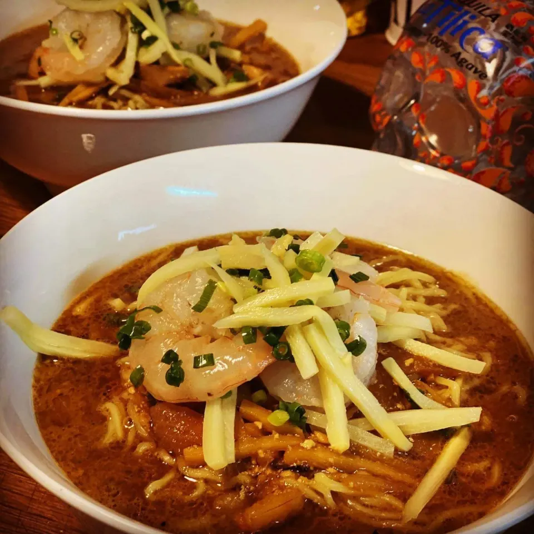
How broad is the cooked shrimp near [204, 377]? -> 2.1 centimeters
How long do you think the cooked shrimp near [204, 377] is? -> 4.8 centimeters
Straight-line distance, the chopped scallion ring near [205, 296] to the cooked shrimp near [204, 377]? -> 3.1 centimeters
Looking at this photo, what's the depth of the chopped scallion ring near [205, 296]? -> 31.6 centimeters
